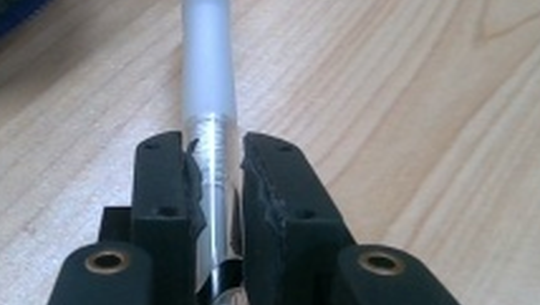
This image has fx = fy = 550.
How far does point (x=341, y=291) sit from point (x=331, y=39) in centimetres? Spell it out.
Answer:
ten centimetres
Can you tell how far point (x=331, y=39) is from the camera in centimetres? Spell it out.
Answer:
sixteen centimetres
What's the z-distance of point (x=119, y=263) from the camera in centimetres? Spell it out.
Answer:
seven centimetres
